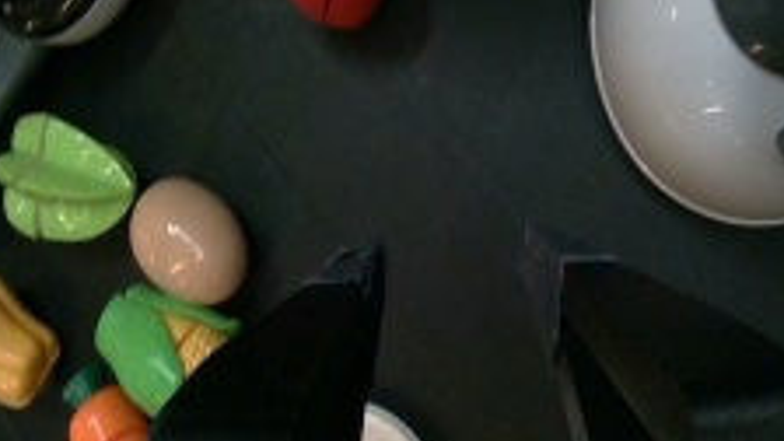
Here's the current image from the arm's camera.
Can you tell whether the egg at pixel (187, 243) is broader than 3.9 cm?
Yes
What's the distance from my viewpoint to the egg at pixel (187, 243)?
About 25.1 cm
